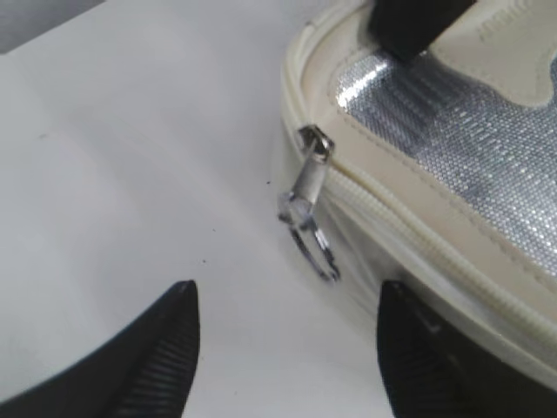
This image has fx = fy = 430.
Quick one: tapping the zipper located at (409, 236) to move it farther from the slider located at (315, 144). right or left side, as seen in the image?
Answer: left
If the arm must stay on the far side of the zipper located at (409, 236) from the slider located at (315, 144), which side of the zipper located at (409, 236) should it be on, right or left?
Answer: right
